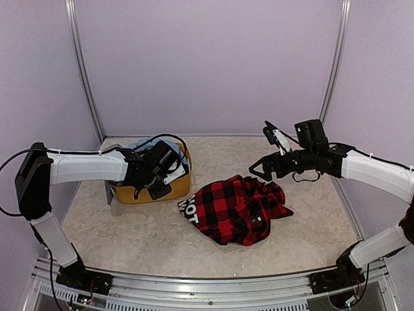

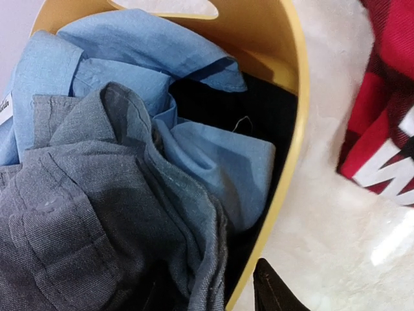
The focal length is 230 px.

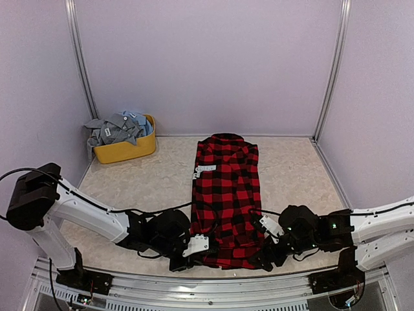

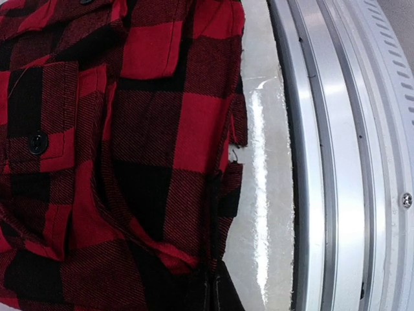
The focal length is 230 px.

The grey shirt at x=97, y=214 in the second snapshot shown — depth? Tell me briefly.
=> Somewhere near 78 mm.
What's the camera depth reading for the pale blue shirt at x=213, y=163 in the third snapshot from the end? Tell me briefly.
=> 89 mm.
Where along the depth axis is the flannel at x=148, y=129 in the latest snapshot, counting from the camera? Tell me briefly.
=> Roughly 107 mm.
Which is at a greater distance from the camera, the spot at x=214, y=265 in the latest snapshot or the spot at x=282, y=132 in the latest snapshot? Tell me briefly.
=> the spot at x=282, y=132 in the latest snapshot
